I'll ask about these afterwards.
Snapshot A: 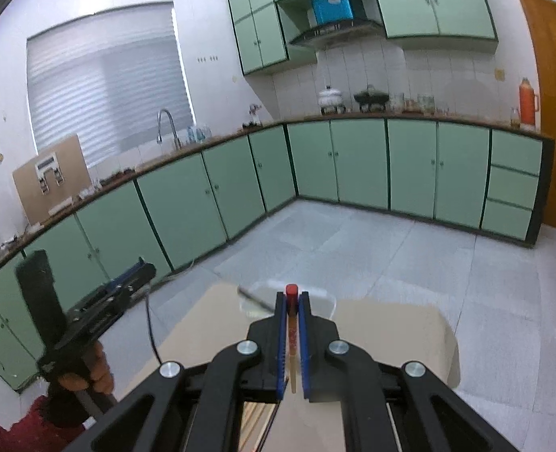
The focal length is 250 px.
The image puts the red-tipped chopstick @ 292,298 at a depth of 12 centimetres.
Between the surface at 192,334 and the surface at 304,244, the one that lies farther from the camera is the surface at 304,244.
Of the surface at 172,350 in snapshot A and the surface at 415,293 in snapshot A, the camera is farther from the surface at 415,293 in snapshot A.
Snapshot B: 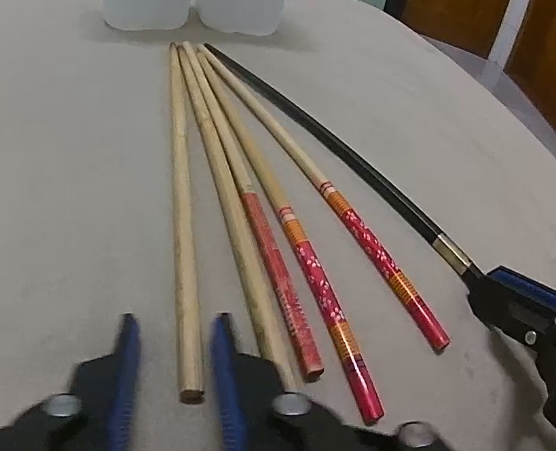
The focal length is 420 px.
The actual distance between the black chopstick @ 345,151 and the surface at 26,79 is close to 19 centimetres.
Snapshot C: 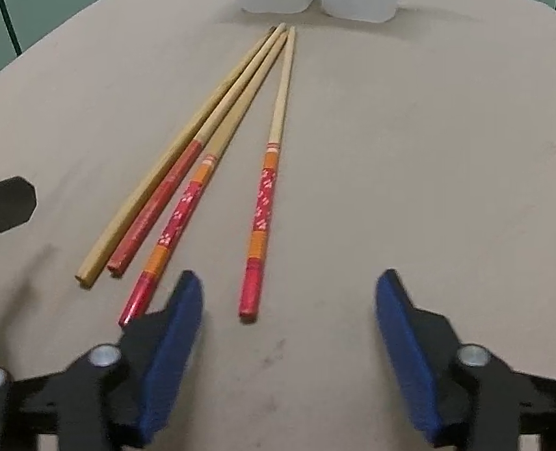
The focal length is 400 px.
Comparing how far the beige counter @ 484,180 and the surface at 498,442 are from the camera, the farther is the beige counter @ 484,180.
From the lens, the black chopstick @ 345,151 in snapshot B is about 21 centimetres away.
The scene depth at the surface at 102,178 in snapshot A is 155 centimetres.
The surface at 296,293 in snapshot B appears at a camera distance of 15 centimetres.
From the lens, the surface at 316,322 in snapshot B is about 14 centimetres away.
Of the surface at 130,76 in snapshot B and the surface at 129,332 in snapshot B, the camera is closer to the surface at 129,332 in snapshot B.
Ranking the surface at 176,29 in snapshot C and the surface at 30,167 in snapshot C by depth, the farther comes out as the surface at 176,29 in snapshot C.
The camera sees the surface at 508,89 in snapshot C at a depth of 21 centimetres.
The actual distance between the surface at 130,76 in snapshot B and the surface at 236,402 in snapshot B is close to 20 centimetres.
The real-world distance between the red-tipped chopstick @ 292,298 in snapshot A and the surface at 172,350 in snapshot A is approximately 48 centimetres.
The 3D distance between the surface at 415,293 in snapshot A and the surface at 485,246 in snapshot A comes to 70 centimetres.
